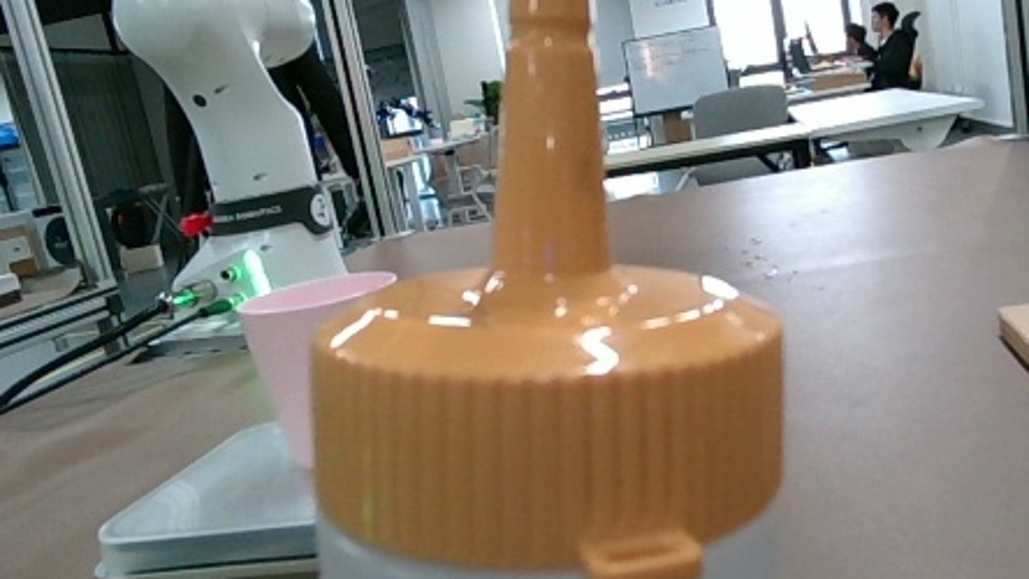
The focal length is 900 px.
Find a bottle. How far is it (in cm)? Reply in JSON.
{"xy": [550, 424], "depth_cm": 7.8}
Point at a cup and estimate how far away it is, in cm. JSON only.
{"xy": [281, 320], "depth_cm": 39.9}
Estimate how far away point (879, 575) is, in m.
0.334
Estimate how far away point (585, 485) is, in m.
0.078
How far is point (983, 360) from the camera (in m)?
0.537
